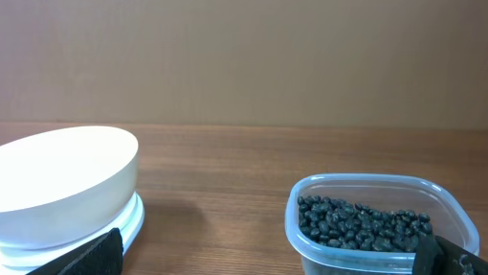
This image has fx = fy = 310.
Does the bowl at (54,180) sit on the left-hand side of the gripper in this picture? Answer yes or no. Yes
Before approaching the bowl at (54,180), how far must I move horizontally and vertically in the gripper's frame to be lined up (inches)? 10.7 inches to the left and 5.4 inches down
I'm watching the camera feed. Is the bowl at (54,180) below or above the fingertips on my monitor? Above
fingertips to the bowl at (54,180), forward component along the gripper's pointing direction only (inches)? 9.7 inches
